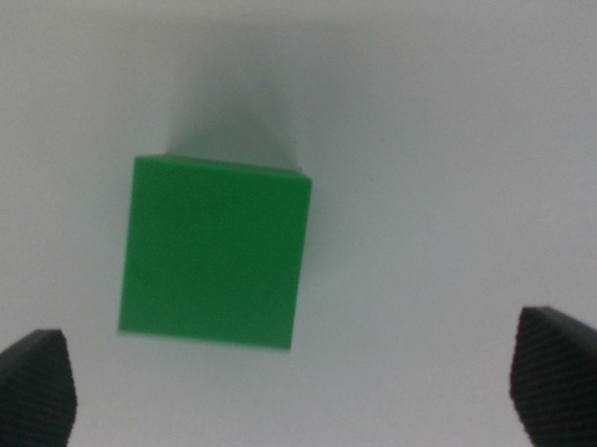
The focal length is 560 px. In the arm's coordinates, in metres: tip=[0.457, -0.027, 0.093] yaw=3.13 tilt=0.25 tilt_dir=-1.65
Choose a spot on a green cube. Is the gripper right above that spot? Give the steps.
Green cube: pixel (214, 252)
Where the gripper would land: (282, 306)
Error right in the image ≈ -0.018 m
Error up in the image ≈ 0.017 m
Image right, in the arm's axes = (cos(yaw), sin(yaw)) = (cos(3.13), sin(3.13)) = (-1.000, 0.012)
Image up, in the arm's axes = (-sin(yaw), cos(yaw)) = (-0.012, -1.000)
Move = error right * image right + error up * image up = -0.018 * (-1.000, 0.012) + 0.017 * (-0.012, -1.000) = (0.018, -0.017) m
New position = tip + move = (0.457, -0.027) + (0.018, -0.017) = (0.475, -0.044) m
Distance to move = sqrt(0.018^2 + (-0.017)^2) = 0.025 m
Lined up (within 0.02 m)? 0.025 >= 0.02, so no
